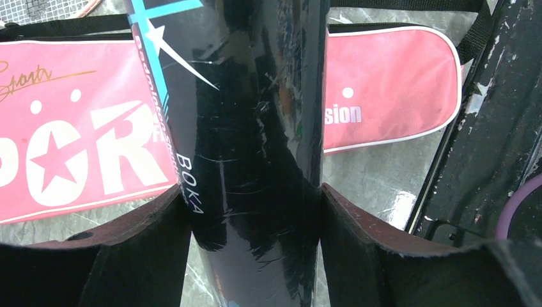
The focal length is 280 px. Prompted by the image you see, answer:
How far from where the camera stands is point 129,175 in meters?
0.315

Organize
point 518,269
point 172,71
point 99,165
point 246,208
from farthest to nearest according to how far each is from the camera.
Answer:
point 99,165 > point 246,208 > point 172,71 > point 518,269

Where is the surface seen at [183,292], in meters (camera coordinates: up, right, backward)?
(-0.156, -0.098, -0.311)

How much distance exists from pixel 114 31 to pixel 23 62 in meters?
0.126

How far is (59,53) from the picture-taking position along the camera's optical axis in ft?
1.113

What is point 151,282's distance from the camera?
0.089 metres

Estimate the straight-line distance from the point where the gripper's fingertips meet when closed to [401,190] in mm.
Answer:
179

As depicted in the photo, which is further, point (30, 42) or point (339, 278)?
point (30, 42)

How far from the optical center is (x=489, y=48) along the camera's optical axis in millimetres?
254

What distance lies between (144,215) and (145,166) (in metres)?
0.237

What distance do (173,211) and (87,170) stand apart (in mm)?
280

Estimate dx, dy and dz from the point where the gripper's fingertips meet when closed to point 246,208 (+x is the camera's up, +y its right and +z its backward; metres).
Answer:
(-0.001, -0.002, 0.053)

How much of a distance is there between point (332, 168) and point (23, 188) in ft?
1.230

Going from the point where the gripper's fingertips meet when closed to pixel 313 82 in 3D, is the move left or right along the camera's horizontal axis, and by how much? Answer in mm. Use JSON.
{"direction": "right", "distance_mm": 19}

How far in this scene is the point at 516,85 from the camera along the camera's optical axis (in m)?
0.248

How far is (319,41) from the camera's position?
80 mm

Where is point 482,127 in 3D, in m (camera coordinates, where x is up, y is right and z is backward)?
(0.026, 0.196, -0.253)

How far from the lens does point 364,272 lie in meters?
0.076

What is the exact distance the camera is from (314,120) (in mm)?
92

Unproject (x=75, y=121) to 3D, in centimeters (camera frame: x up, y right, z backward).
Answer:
(4.0, -23.6, -33.1)

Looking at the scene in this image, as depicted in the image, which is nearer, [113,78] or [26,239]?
[113,78]

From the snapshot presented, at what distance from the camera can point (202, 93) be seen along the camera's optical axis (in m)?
0.076

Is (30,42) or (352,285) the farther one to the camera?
(30,42)

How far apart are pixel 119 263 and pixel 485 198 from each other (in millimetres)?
297

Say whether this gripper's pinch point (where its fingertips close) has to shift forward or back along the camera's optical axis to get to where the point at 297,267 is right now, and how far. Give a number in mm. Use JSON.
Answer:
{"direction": "back", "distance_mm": 26}

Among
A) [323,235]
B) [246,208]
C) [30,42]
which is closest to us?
[246,208]

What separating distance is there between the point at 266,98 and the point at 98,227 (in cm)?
6.7
